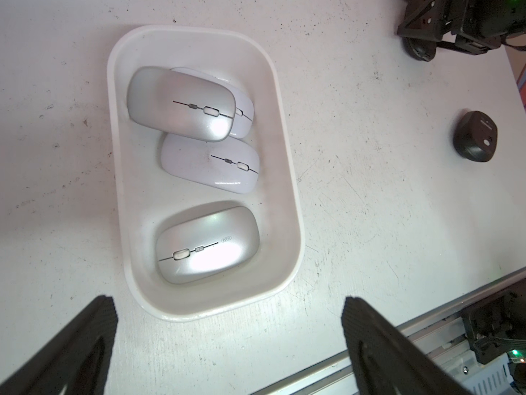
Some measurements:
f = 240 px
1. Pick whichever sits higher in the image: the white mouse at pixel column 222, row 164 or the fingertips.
the white mouse at pixel column 222, row 164
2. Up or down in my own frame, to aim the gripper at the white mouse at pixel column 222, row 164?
down
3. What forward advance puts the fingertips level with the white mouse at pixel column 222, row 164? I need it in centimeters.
approx. 17.4 cm
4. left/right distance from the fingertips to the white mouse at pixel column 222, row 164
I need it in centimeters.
left by 1.5 cm
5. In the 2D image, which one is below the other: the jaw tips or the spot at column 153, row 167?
the jaw tips
